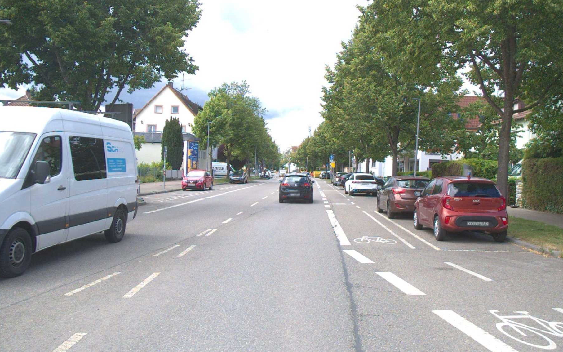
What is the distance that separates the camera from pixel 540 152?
66.7 ft

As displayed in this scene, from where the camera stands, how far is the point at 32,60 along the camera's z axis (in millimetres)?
19940

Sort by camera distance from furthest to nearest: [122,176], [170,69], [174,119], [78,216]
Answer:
[174,119], [170,69], [122,176], [78,216]

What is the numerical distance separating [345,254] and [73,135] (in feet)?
17.9

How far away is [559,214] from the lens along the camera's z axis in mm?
18122

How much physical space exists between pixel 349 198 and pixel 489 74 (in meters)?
13.0

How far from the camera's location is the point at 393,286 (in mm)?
6945

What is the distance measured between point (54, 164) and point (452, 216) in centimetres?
844

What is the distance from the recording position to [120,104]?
22956 millimetres

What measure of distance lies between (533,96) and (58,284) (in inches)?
659

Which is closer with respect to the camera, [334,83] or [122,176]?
[122,176]

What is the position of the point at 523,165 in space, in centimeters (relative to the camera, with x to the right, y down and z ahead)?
(1041, -43, 2139)

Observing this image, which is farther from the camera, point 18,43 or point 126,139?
point 18,43

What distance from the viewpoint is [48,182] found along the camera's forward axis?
8.07 metres

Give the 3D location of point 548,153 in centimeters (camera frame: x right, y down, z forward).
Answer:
(1081, -85, 2011)

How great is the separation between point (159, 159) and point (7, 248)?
53.8 metres

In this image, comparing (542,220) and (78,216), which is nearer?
(78,216)

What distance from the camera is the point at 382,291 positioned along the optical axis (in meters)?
6.70

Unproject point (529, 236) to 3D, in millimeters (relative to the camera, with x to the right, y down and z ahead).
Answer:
(6078, 1405, 12197)

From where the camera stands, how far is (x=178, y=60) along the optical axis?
21.2 m

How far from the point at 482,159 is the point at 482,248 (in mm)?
20421

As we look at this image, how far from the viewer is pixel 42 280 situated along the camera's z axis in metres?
7.23

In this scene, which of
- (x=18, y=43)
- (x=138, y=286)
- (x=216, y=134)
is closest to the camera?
(x=138, y=286)
